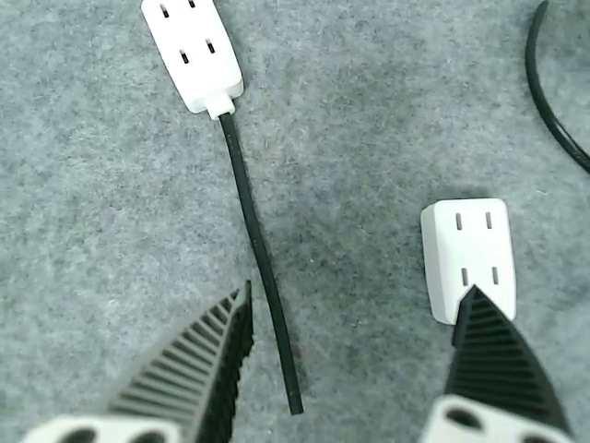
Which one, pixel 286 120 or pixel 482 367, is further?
pixel 286 120

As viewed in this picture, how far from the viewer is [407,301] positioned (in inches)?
7.14

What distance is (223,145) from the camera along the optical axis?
18.4cm

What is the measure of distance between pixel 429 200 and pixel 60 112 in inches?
6.52

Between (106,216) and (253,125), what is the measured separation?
0.245 ft

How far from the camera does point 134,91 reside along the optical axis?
0.607 ft

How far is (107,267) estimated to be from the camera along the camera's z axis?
0.179 metres

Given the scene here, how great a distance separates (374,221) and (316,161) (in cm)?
3.7

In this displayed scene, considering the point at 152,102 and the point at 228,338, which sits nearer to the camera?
the point at 228,338

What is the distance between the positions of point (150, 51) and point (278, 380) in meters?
0.154

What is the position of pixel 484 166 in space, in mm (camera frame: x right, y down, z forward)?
(88, -23, 188)

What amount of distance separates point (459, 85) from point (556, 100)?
1.81 inches

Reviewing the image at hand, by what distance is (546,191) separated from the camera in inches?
7.40

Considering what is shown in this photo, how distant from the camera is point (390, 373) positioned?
180 millimetres

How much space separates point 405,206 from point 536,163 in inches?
2.51

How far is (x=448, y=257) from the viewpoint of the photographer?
16.3 centimetres

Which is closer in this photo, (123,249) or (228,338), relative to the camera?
(228,338)

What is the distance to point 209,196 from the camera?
0.182 m

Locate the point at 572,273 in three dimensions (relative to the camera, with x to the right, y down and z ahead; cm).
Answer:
(12.7, 2.4, 18.6)

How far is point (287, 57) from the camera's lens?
0.188m

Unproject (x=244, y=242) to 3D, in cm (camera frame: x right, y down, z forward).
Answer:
(-1.8, 1.0, 18.1)
